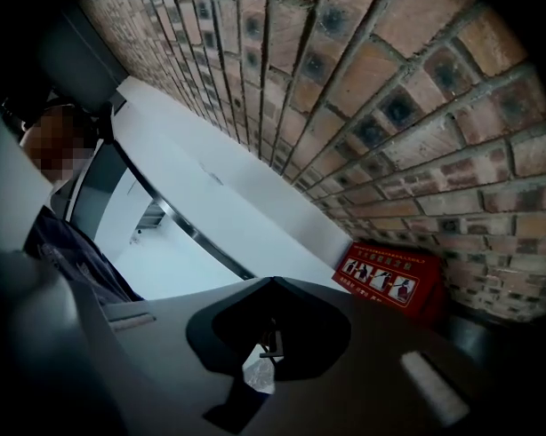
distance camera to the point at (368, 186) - 26 centimeters.
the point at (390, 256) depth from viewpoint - 34 centimeters.
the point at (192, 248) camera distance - 364 centimeters.
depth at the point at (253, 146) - 49 centimeters.
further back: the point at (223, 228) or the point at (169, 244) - The point at (169, 244).
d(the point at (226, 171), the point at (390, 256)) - 73 centimeters.
